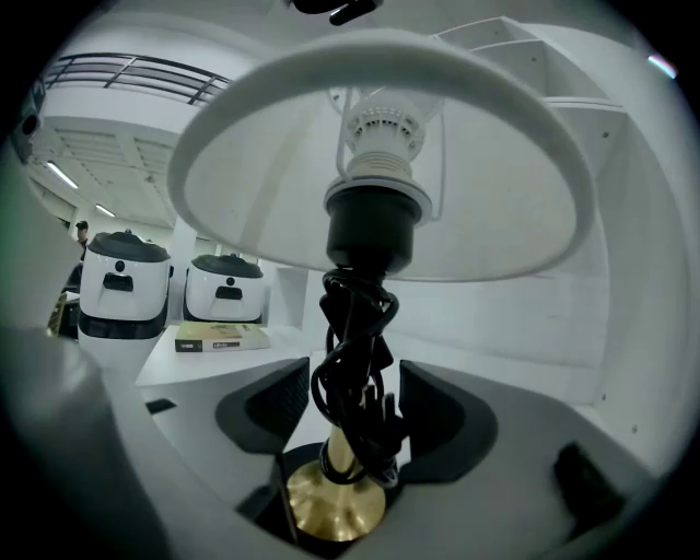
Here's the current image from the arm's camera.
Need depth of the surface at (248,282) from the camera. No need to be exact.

about 102 centimetres

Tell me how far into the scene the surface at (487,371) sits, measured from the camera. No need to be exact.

about 29 centimetres

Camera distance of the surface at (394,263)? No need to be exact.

about 9 centimetres

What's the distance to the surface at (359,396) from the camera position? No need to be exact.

about 9 centimetres

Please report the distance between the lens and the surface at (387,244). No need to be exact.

about 8 centimetres

